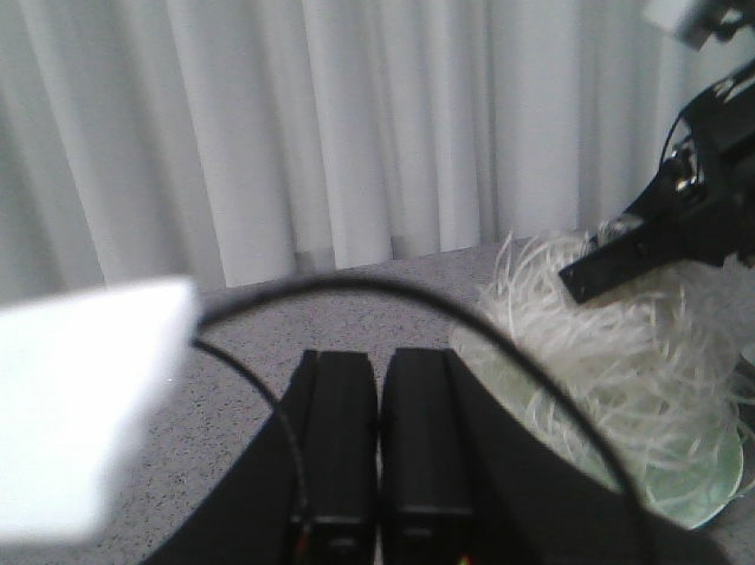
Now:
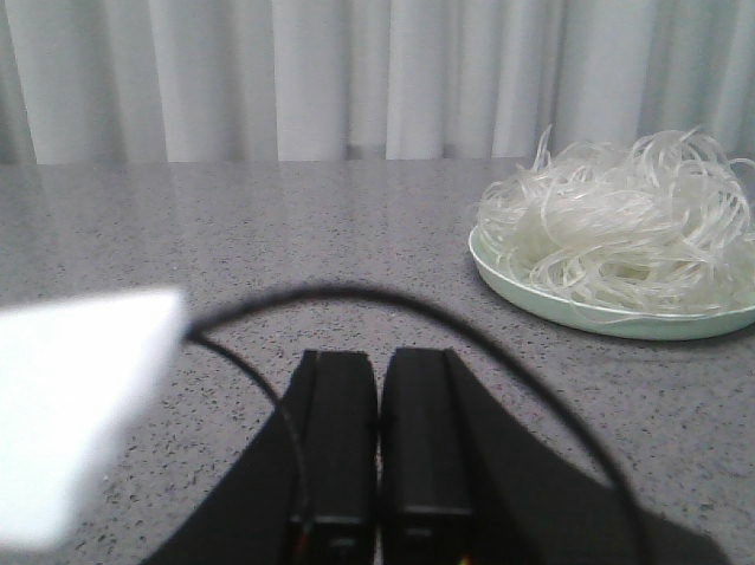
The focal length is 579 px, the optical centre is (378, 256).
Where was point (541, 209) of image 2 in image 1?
hidden
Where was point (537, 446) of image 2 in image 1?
on the gripper
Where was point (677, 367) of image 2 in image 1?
out of view
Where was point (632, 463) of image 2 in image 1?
out of view
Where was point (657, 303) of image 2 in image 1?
hidden
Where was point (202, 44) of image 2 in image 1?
[132, 179]
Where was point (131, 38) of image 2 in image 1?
[56, 178]
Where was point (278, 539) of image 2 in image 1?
on the gripper
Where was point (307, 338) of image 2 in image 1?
out of view
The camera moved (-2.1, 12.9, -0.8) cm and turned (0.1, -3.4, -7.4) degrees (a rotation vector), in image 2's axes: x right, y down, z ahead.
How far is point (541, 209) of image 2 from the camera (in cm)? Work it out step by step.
Same point in image 1: hidden, so can't triangulate
Depth by eye ~ 33.3 cm
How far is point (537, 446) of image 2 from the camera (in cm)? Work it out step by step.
Same point in image 1: it moves with the camera, so can't triangulate
Depth by eye ~ 8.0 cm
